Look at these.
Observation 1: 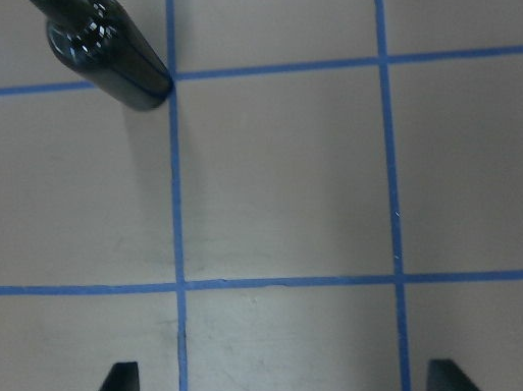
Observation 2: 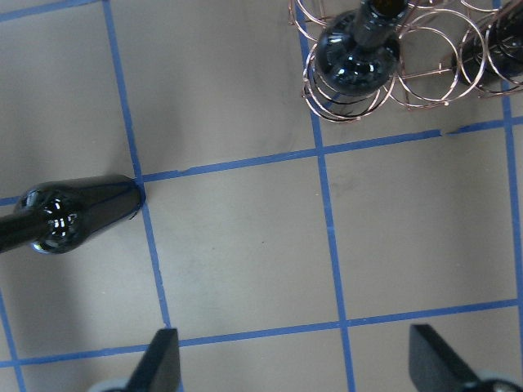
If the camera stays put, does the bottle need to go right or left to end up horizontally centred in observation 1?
Right
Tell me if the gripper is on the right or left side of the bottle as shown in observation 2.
Right
